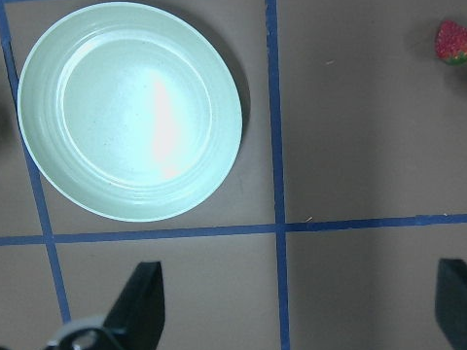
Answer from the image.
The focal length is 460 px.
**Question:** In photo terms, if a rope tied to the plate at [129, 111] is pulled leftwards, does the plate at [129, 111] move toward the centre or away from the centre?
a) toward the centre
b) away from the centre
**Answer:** b

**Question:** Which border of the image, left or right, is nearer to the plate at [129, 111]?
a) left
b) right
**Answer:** a

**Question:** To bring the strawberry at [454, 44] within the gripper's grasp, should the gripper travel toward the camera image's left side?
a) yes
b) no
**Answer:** b

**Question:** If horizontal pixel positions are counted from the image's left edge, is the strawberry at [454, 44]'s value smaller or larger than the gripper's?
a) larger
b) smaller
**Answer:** a

